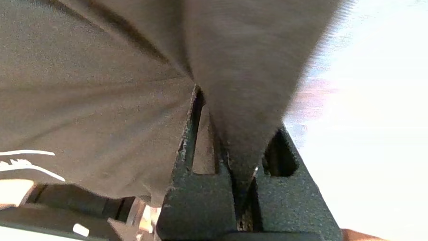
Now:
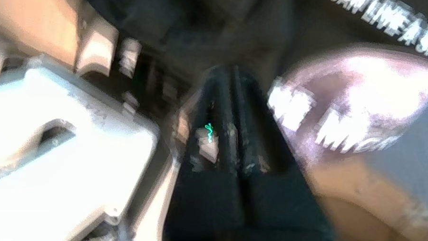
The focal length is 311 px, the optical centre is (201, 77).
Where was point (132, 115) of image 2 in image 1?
[85, 239]
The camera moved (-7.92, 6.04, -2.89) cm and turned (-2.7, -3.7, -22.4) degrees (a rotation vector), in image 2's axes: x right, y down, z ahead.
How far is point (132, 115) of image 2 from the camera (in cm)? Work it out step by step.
Match in image 1: (85, 239)
Lens distortion: small
With the camera's turn undone = (85, 239) rotated by (2.7, 3.7, 22.4) degrees = (62, 168)
Disparity in x = 62 - 132 = -70 px
Pixels from centre = 62 - 201 = -139 px
Depth = (focal length * move right - pixels from centre * move ahead) / disparity = (311 * (-7.92) - (-139) * (-2.89)) / (-70) = (-2463.12 - 401.71) / (-70) = -2864.83 / (-70) = 40.9 cm
